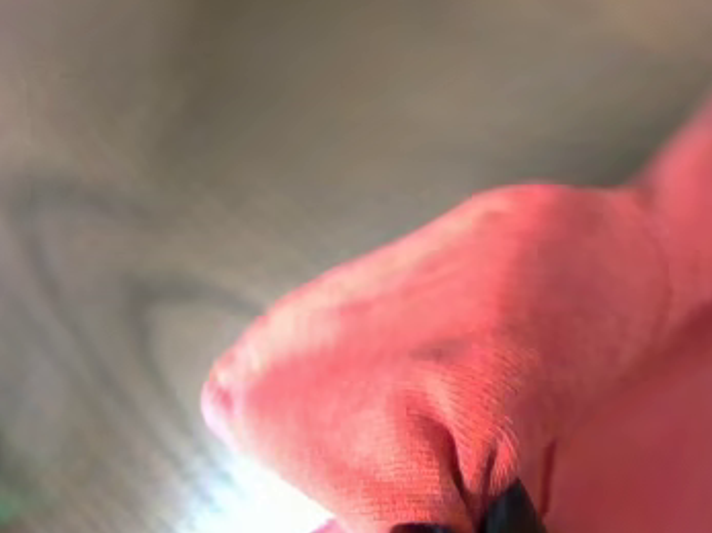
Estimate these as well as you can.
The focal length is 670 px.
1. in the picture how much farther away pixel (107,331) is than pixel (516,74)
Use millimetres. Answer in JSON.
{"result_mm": 58}
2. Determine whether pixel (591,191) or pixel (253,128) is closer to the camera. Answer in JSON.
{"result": "pixel (591,191)"}
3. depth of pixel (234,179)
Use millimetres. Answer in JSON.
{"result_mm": 332}
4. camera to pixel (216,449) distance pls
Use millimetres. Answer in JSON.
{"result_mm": 315}
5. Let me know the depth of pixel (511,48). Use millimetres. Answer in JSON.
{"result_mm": 290}
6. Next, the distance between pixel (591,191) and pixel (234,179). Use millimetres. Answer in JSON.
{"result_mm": 169}
